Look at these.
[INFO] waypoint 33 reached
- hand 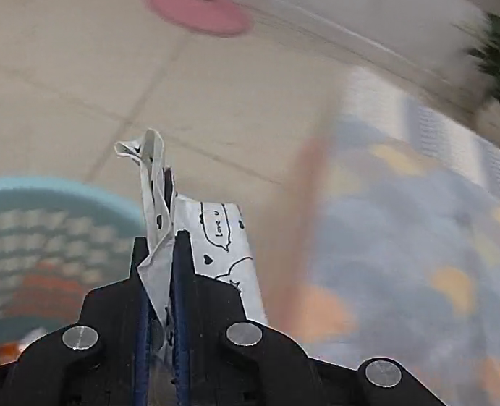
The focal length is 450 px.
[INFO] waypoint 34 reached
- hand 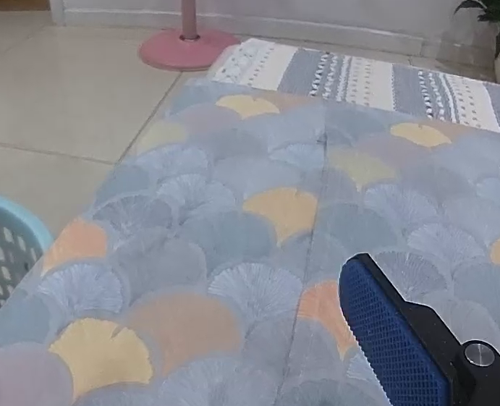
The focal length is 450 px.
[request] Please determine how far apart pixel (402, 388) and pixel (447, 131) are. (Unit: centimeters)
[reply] Approximately 36.0 cm.
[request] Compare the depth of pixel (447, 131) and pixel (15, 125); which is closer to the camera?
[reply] Pixel (447, 131).
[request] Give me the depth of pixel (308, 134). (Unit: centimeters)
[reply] Approximately 37.1 cm.
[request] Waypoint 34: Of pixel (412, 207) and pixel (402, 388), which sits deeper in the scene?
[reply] Pixel (412, 207).
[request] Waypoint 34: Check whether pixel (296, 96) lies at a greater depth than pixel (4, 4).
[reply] No.
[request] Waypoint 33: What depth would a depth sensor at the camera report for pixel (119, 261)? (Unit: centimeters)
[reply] Approximately 36.5 cm.
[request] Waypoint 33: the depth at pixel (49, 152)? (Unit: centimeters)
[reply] Approximately 77.4 cm.
